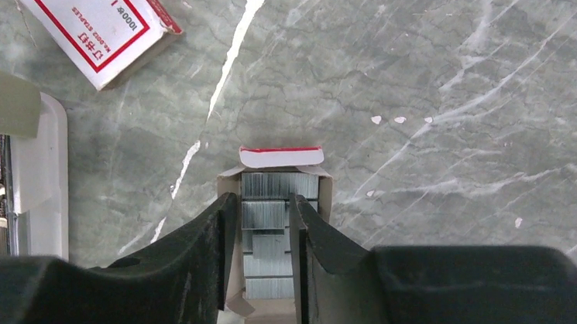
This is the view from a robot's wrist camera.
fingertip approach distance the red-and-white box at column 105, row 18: 0.035 meters
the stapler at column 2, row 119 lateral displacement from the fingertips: 0.081 meters to the left
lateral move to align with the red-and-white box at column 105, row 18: 0.056 meters to the left
